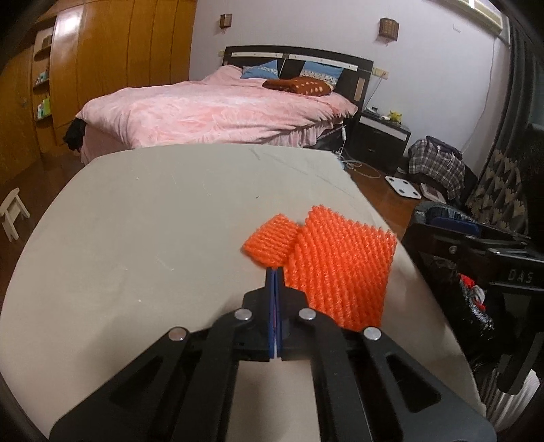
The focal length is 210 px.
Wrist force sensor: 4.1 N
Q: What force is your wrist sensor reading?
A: My wrist force sensor is reading 4.1 N.
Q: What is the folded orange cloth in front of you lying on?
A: The pale tabletop.
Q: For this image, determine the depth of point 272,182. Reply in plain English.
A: The depth is 0.314 m.
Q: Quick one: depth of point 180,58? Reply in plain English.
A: 2.344 m from the camera.
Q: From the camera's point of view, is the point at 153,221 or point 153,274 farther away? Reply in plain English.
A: The more distant is the point at 153,221.
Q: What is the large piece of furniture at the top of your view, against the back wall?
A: A bed.
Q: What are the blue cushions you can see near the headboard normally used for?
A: They are normally used for resting your head on or for decoration.
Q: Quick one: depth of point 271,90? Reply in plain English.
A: Point 271,90 sits about 1.289 m away.
